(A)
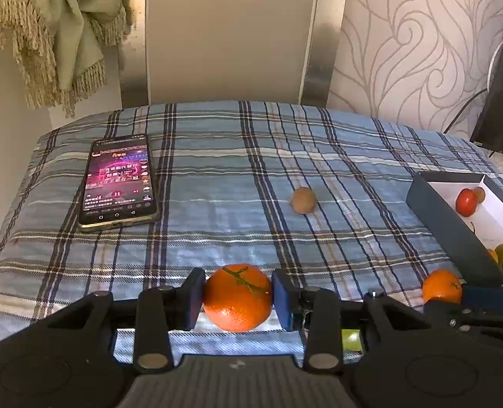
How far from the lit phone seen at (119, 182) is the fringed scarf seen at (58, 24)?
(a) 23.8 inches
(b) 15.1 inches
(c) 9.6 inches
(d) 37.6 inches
c
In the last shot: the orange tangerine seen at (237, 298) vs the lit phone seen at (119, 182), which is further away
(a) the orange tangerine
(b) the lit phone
b
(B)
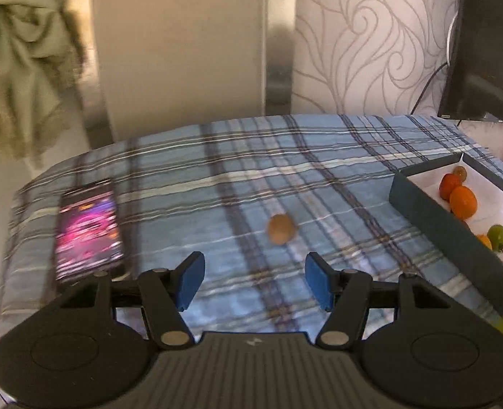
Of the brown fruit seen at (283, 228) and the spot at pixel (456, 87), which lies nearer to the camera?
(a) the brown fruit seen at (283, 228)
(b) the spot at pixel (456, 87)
a
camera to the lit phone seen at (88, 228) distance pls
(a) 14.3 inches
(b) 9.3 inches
b
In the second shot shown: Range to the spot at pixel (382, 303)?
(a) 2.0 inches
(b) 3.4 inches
b
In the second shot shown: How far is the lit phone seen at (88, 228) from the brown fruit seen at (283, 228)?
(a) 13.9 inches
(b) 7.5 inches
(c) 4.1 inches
b
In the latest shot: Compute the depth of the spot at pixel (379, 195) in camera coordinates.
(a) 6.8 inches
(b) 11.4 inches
b
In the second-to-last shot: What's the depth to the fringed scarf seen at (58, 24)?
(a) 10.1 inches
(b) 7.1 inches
a
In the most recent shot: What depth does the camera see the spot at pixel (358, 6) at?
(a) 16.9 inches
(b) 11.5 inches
a
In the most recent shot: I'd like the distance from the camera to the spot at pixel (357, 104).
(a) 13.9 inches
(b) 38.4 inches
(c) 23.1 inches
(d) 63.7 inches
c
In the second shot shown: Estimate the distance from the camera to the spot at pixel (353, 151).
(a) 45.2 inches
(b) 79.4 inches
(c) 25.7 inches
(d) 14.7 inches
d
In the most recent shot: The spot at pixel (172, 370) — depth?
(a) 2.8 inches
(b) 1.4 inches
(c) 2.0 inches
c
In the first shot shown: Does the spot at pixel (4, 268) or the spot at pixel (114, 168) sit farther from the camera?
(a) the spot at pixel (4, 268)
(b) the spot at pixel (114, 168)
b
